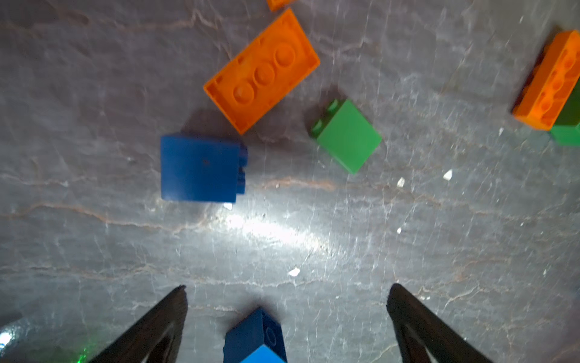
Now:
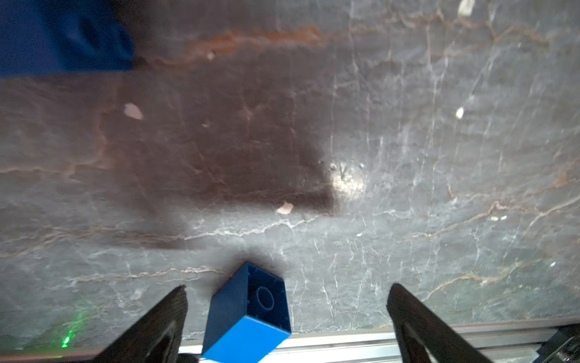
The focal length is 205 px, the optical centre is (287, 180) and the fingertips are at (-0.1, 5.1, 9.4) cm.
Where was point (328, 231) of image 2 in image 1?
[318, 292]
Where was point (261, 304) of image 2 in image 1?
[269, 339]
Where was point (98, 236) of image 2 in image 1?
[171, 274]
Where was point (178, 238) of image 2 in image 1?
[221, 283]
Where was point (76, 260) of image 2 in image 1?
[148, 289]
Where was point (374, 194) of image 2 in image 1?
[349, 271]
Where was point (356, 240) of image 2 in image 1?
[335, 301]
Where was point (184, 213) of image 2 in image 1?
[232, 266]
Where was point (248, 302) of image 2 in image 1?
[264, 335]
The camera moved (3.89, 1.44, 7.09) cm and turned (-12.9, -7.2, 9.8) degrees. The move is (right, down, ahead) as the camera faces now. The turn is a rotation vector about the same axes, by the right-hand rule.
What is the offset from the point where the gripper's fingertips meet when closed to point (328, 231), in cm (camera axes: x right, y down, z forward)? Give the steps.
Same point in image 1: (318, 292)
Lens distortion: small
Without the rotation = (318, 292) rotated by (12.9, 7.2, -9.8) degrees = (355, 232)
Parallax in x = 355 − 328 = 27 px
Pixels from centre = 355 − 287 = 68 px
Depth = (focal length × move right − pixels from centre × move ahead) ÷ parallax = (205 × 3.89 − 68 × 7.09) ÷ 27 = (797.45 − 482.12) ÷ 27 = 315.33 ÷ 27 = 11.7 cm
Right of the camera = (x − centre x) × depth ÷ focal length = (328 − 287) × 11.7 ÷ 205 = 2.3 cm
Down from the camera = (y − centre y) × depth ÷ focal length = (231 − 180) × 11.7 ÷ 205 = 2.9 cm
From the fingertips = (right, down, depth) − fingertips = (2.3, 2.9, 11.7) − (-0.1, 5.1, 9.4) = (2.4, -2.2, 2.3) cm
Is that point where the fingertips would close? no
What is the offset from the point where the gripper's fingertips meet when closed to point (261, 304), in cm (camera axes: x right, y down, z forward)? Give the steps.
Same point in image 1: (269, 339)
Lens distortion: small
Without the rotation = (269, 339) rotated by (12.9, 7.2, -9.8) degrees = (316, 274)
Parallax in x = 316 − 261 = 55 px
Pixels from centre = 316 − 287 = 29 px
Depth = (focal length × move right − pixels from centre × move ahead) ÷ parallax = (205 × 3.89 − 29 × 7.09) ÷ 55 = (797.45 − 205.61) ÷ 55 = 591.84 ÷ 55 = 10.8 cm
Right of the camera ≈ -1.4 cm
Down from the camera ≈ 6.2 cm
From the fingertips = (right, down, depth) − fingertips = (-1.4, 6.2, 10.8) − (-0.1, 5.1, 9.4) = (-1.3, 1.1, 1.4) cm
Is that point where the fingertips would close? maybe
